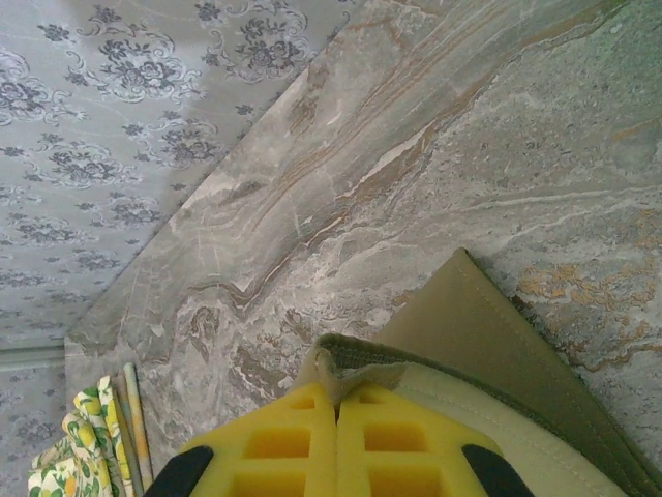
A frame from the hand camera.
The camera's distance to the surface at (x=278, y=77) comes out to 30 cm.
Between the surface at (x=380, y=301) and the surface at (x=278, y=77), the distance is 19 cm.
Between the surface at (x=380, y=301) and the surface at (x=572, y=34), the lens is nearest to the surface at (x=572, y=34).
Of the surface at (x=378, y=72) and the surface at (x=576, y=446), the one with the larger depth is the surface at (x=378, y=72).
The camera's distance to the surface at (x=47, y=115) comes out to 28 cm.
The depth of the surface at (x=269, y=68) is 29 cm.
